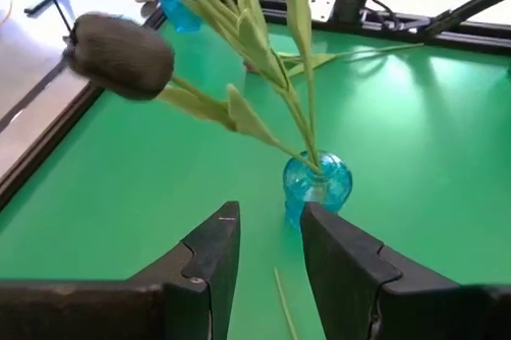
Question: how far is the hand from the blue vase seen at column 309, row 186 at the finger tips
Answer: 22.9 centimetres

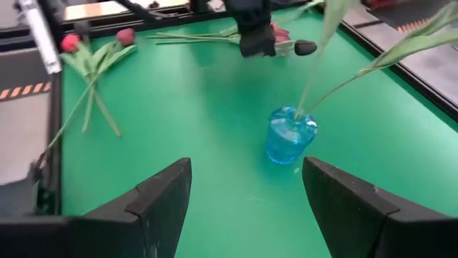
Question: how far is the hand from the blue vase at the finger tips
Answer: 22.9 centimetres

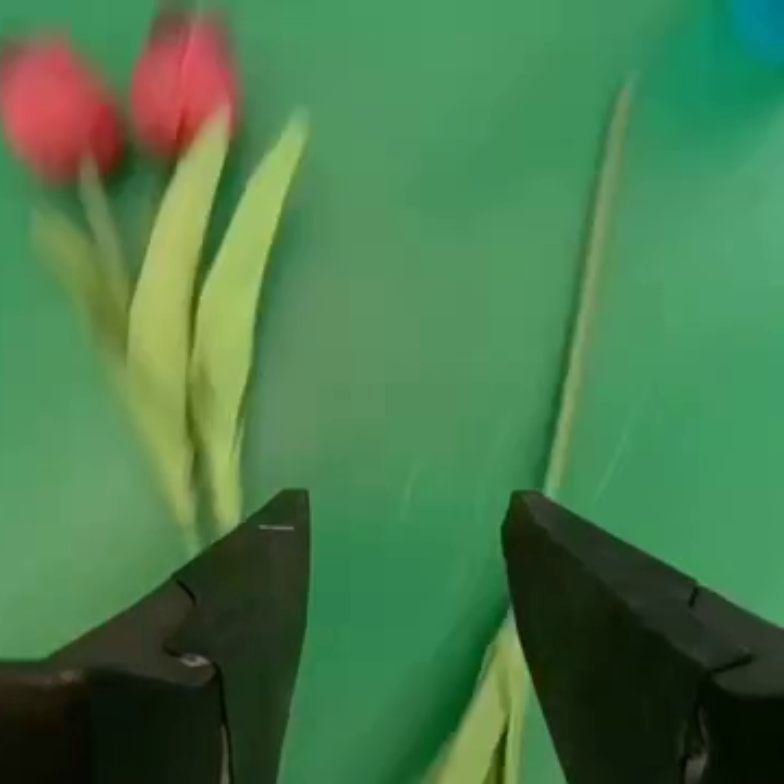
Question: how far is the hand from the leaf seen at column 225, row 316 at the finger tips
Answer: 12.7 centimetres

